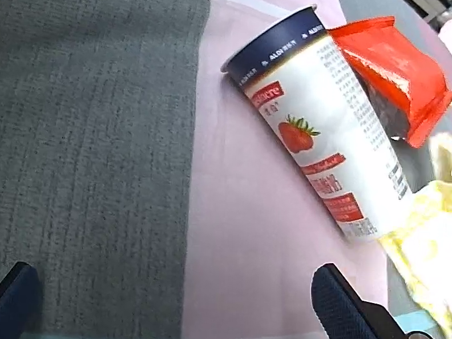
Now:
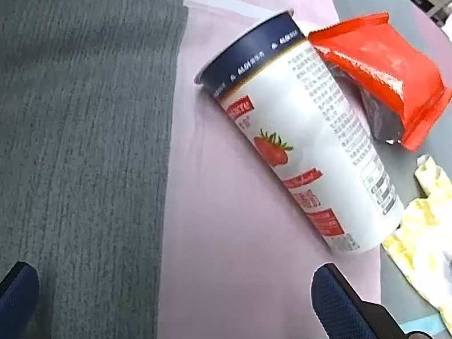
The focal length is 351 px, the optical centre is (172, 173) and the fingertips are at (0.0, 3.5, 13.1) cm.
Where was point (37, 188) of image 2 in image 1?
[62, 168]
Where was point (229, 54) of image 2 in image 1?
[260, 42]
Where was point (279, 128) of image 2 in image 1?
[307, 114]
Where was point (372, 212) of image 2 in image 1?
[390, 196]
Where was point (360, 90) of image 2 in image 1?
[368, 87]
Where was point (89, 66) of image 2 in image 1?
[114, 50]
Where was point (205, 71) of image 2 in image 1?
[233, 58]
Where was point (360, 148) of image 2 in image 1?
[379, 136]
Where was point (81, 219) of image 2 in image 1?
[108, 200]
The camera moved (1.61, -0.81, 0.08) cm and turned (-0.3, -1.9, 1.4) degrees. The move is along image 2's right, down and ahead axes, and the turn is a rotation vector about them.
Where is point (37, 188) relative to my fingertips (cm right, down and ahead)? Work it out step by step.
In image 1: (62, 168)
Lens distortion: too large to triangulate
Depth by eye ≈ 13.5 cm
Right of the camera ≈ -5.5 cm
Down from the camera ≈ 0.6 cm
From the fingertips = (right, down, depth) − fingertips = (-5.5, 0.6, 13.5) − (0.0, 3.5, 13.1) = (-5.5, -2.9, 0.4) cm
Between the fingers? no
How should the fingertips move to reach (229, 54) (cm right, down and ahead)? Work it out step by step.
In image 1: (260, 42)
Lens distortion: too large to triangulate
Depth by eye ≈ 13.4 cm
Right of the camera ≈ 2.3 cm
Down from the camera ≈ -4.8 cm
From the fingertips = (right, down, depth) − fingertips = (2.3, -4.8, 13.4) − (0.0, 3.5, 13.1) = (2.3, -8.3, 0.3) cm
Between the fingers? no
